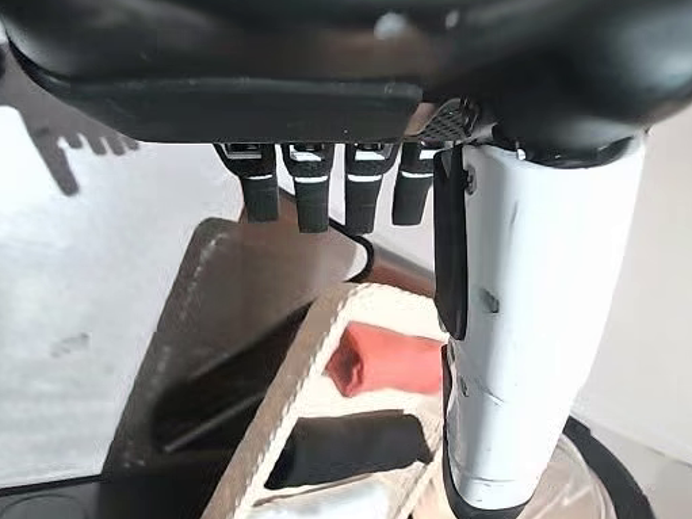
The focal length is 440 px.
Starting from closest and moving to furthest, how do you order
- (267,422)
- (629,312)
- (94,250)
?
(267,422), (94,250), (629,312)

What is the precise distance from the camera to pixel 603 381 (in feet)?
3.84

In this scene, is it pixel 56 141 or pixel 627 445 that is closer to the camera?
pixel 56 141

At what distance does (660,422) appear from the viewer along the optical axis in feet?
3.64

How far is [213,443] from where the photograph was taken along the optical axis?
1.717ft

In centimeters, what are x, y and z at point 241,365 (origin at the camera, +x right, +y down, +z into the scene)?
(-11.5, 11.6, 48.3)

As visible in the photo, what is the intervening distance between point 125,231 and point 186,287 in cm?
10.6

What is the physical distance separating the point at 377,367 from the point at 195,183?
0.34m

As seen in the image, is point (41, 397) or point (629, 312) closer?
point (41, 397)

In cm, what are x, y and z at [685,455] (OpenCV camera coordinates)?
(83.9, 48.5, 108.8)

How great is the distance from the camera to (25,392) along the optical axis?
0.50 meters

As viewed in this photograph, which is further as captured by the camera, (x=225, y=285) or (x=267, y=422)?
(x=225, y=285)

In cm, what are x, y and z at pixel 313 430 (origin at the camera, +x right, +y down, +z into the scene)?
(-2.8, 14.8, 38.2)

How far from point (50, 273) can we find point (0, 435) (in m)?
0.20

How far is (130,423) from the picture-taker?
1.906ft

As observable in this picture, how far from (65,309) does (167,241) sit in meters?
0.14

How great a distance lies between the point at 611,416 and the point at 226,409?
1121 millimetres

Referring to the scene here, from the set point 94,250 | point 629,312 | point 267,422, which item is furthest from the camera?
point 629,312

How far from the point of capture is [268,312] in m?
0.66

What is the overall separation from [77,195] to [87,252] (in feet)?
0.21

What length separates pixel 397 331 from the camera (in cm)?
41.2

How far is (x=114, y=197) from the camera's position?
50.5 cm

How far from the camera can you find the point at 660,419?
1.11 meters
